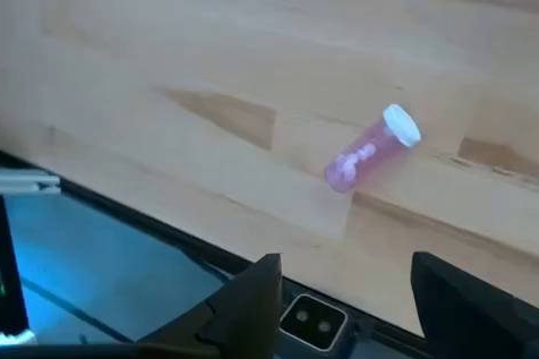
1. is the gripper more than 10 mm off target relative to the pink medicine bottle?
Yes
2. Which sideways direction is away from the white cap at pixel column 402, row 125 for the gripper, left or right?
Left
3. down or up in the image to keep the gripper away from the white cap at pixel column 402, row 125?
Down
